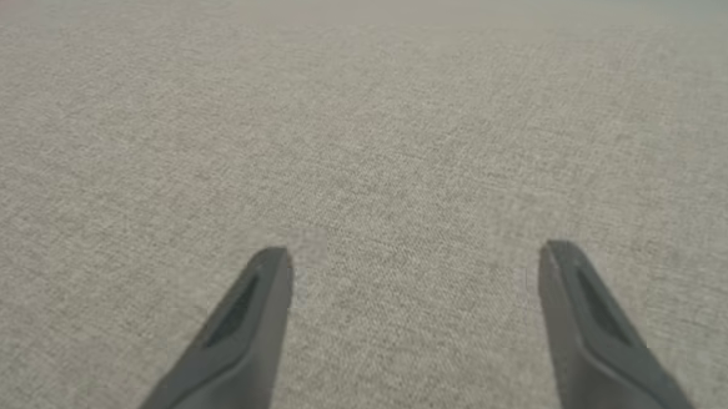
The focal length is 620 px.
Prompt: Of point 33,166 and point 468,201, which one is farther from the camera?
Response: Of the pair point 468,201 and point 33,166, the one farther out is point 33,166.

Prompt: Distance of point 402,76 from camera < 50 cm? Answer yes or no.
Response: yes

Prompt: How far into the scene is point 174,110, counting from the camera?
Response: The camera is separated from point 174,110 by 24.2 cm.

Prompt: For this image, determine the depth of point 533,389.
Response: Along the camera's viewing axis, point 533,389 is 12.5 cm out.

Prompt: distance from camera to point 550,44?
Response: The distance between the lens and point 550,44 is 26.1 cm.

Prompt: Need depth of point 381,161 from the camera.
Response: Measured from the camera, point 381,161 is 19.7 cm away.

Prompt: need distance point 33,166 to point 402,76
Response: The distance from point 33,166 to point 402,76 is 13.8 cm.

